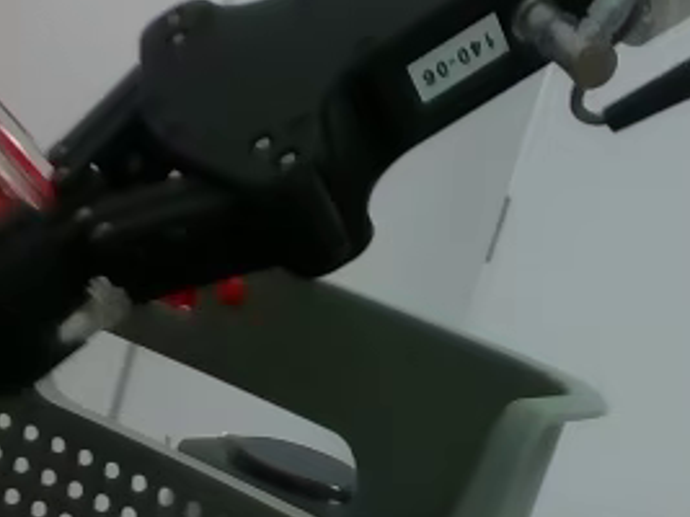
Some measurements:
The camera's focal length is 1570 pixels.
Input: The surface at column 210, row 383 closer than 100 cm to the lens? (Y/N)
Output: Y
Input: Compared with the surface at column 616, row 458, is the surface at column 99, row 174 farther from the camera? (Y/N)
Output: N
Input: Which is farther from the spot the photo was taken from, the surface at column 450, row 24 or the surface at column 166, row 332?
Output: the surface at column 166, row 332
